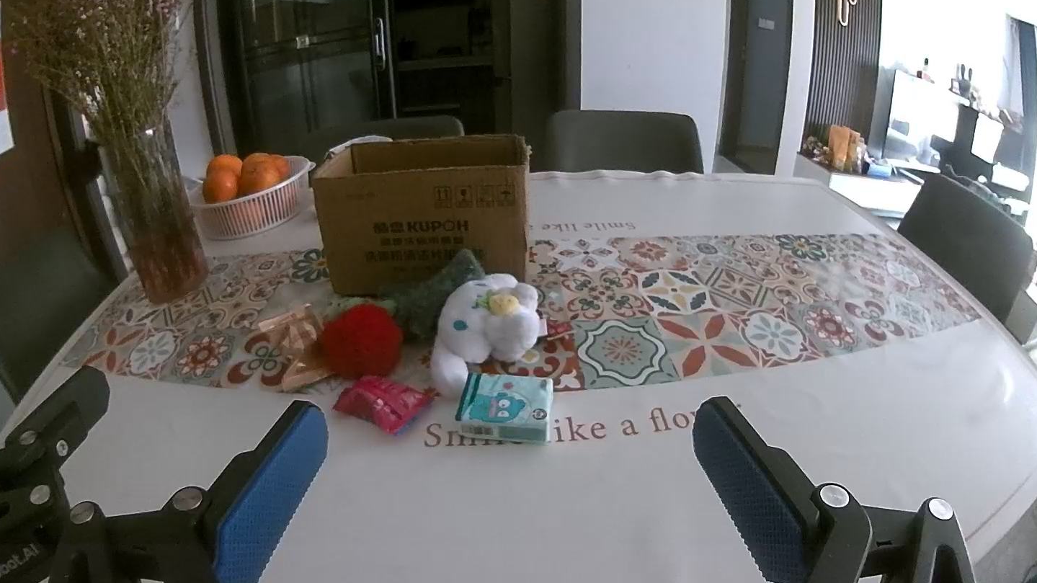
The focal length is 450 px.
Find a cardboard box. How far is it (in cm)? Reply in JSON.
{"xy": [395, 208], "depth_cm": 45.1}
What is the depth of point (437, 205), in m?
0.45
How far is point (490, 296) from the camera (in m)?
0.40
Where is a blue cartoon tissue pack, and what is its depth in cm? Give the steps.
Location: (496, 406)
Endpoints: (459, 404), (549, 411)
Span in pixels = √((549 − 459)² + (411 − 404)²) = 90 px
Actual span ≈ 7.1 cm
Depth = focal length × actual span ÷ span in pixels = 450 × 7.1 ÷ 90 = 35.5 cm
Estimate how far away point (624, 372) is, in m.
0.40
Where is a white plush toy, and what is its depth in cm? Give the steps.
Location: (488, 316)
Endpoints: (430, 359), (537, 292)
Span in pixels = √((537 − 430)² + (359 − 292)²) = 126 px
Actual span ≈ 11.2 cm
Depth = focal length × actual span ÷ span in pixels = 450 × 11.2 ÷ 126 = 40.0 cm
